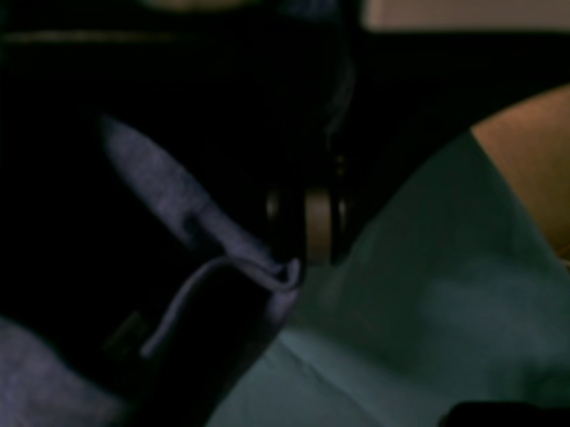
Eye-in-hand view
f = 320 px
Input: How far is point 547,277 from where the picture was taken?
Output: It's about 236 millimetres away.
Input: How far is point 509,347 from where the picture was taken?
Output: It's about 241 millimetres away.
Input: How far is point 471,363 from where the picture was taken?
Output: It's about 236 millimetres away.
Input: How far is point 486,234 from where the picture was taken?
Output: It's about 219 millimetres away.
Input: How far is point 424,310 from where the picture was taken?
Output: It's about 219 millimetres away.
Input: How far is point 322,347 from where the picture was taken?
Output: It's about 207 millimetres away.
